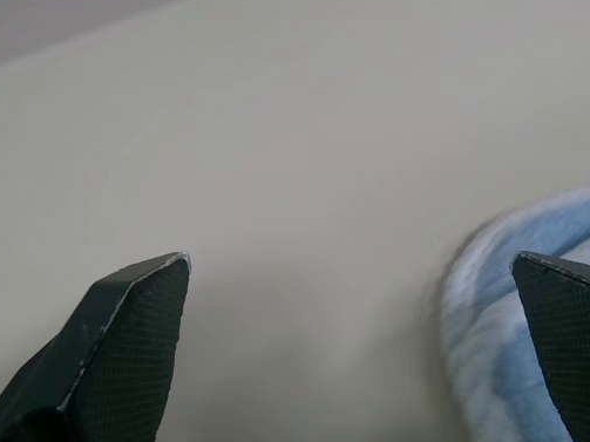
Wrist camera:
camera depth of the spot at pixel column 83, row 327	6.6 cm
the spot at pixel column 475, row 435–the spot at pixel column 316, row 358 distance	4.5 cm
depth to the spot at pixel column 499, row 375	11.8 cm
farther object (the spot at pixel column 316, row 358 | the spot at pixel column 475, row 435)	the spot at pixel column 316, row 358
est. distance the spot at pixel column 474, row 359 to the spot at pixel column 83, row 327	10.0 cm
